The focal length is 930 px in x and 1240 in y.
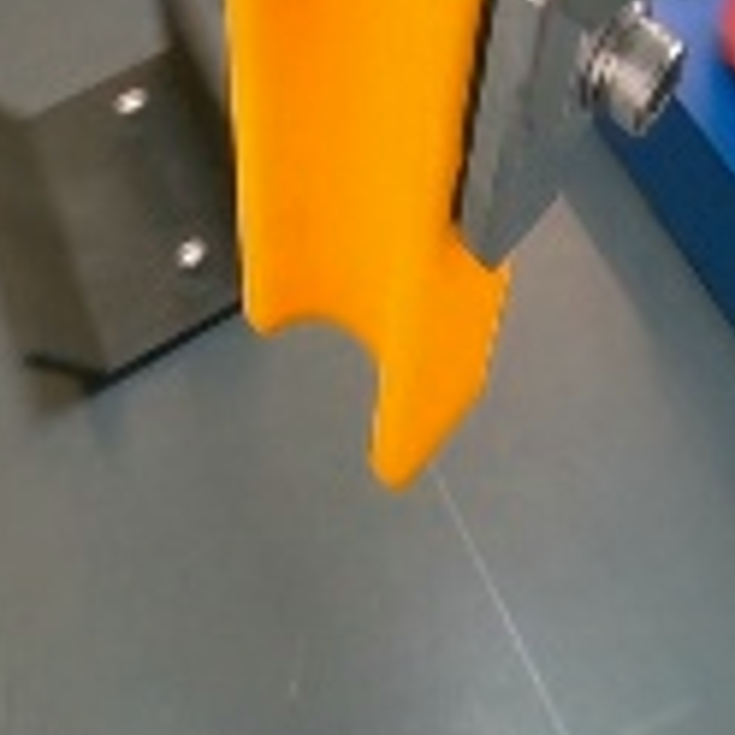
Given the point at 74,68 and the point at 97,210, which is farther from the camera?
the point at 74,68

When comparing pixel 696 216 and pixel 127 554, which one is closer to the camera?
pixel 127 554

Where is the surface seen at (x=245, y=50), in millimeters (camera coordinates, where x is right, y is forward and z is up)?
(-20, 146, 38)

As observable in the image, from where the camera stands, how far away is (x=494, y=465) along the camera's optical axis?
1.202ft

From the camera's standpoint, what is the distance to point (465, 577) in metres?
0.35

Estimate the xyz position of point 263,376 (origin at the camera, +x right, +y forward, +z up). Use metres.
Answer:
(-0.043, 0.380, -0.002)

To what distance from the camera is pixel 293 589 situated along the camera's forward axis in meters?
0.34

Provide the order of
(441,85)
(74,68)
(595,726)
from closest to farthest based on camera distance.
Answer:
(441,85) < (595,726) < (74,68)

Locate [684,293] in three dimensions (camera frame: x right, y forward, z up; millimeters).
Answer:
(134, 400, 24)

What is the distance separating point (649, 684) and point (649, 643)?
11mm

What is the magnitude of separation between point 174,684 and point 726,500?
0.21 meters

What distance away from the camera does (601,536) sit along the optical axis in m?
0.35

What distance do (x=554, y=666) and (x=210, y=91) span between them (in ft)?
0.70

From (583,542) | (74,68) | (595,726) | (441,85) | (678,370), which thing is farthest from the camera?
(74,68)

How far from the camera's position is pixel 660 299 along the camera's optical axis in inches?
15.66

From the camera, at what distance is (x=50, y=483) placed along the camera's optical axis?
359 millimetres

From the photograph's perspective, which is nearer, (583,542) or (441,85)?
(441,85)

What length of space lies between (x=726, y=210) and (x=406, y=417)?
0.814 feet

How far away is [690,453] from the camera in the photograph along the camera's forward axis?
1.214 ft

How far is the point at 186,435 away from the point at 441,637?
0.375 feet

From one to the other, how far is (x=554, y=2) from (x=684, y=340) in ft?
1.01

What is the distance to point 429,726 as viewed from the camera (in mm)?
327

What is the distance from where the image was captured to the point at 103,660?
0.33 meters
